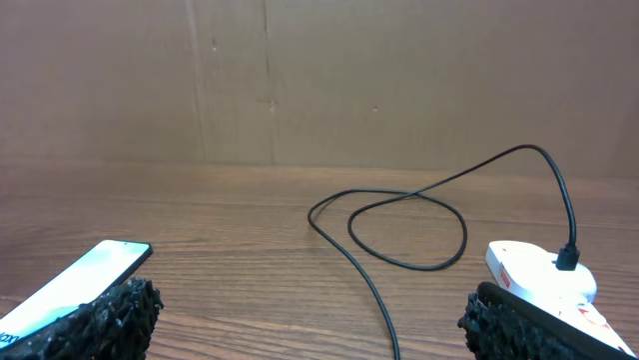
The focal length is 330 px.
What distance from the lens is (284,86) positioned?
1.924ft

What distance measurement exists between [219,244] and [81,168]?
0.443 metres

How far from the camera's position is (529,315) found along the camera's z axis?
0.072m

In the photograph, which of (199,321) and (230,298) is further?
(230,298)

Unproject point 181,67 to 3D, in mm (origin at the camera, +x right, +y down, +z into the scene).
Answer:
(-252, -206, 598)

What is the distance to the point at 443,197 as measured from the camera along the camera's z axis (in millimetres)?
515

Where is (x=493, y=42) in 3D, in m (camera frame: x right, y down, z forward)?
(0.282, -0.217, 0.512)

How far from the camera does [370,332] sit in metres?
0.294

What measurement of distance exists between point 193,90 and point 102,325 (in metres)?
0.606

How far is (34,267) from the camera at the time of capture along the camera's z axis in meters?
0.385

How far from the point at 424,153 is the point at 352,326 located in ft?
1.273

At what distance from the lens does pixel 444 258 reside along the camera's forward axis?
382 mm

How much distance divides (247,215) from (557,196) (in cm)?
48.7

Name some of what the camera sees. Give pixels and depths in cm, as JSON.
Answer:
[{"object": "table", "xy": [399, 225], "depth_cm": 44.7}, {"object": "brown wall", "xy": [319, 80], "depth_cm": 57.4}]

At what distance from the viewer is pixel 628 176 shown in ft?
1.853

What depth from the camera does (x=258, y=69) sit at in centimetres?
58.0

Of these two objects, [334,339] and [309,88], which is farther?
[309,88]

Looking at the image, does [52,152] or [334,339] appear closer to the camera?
[334,339]
